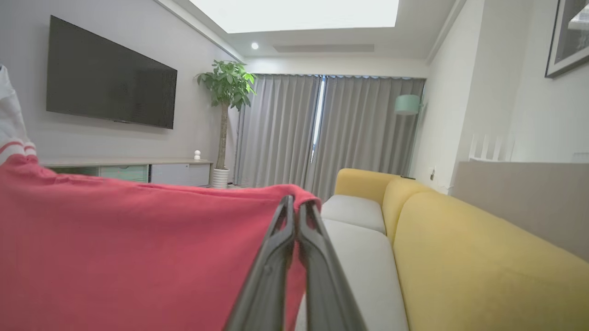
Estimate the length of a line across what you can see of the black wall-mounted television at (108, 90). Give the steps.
Actual span: about 70.8 cm
Edges: (104, 119), (116, 43)
Span in pixels = sqrt((116 - 104)^2 + (119 - 43)^2) = 77 px
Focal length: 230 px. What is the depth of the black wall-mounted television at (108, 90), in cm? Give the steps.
Distance = focal length * actual span / span in pixels = 230 * 70.8 / 77 = 211.5 cm
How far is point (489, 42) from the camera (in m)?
1.36
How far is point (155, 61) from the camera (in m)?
2.38
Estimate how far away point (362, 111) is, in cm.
342.8
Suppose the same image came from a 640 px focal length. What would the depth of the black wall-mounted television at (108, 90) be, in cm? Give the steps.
Distance = focal length * actual span / span in pixels = 640 * 70.8 / 77 = 588.5 cm
